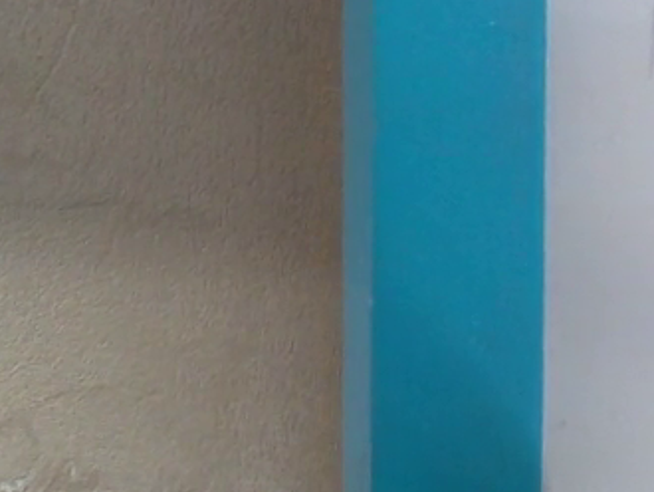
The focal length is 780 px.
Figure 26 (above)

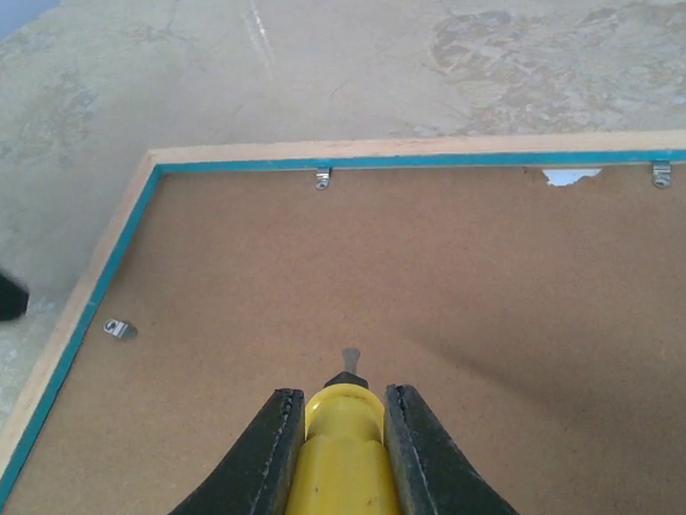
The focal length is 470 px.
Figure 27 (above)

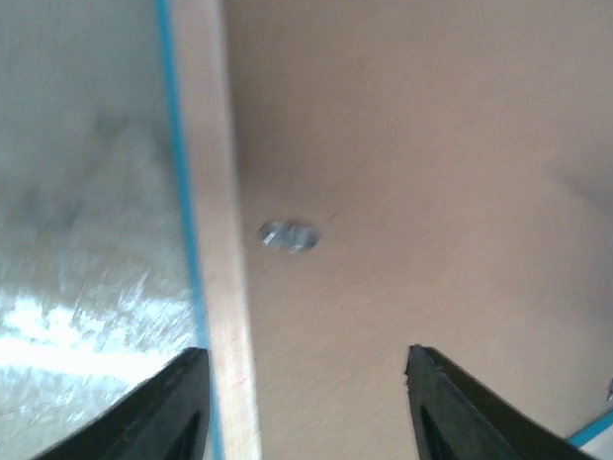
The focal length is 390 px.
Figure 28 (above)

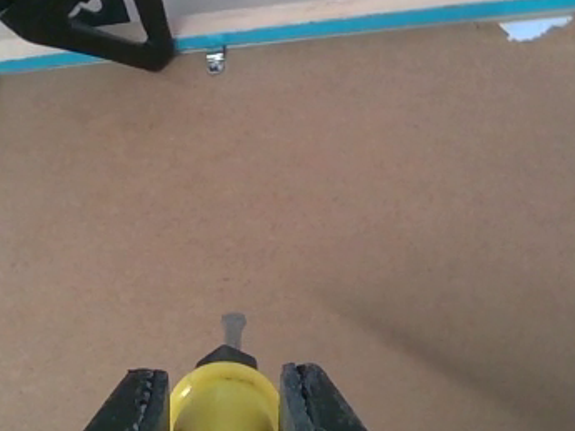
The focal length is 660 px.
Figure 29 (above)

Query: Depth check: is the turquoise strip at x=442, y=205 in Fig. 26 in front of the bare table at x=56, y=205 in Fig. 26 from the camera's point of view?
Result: yep
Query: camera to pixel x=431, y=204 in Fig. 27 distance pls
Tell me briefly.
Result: Its depth is about 262 mm.
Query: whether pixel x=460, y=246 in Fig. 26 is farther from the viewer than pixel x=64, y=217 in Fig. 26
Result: nope
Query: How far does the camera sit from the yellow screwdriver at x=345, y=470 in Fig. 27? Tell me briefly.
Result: Maybe 73 mm.
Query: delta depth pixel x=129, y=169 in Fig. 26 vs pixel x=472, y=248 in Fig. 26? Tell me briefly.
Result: It's 79 mm farther away.
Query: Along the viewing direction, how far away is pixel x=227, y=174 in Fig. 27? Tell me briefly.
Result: About 307 mm from the camera.
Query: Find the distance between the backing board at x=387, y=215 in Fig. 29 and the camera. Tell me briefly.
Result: Around 242 mm.
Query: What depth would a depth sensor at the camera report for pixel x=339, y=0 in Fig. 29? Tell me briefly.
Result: Approximately 294 mm.
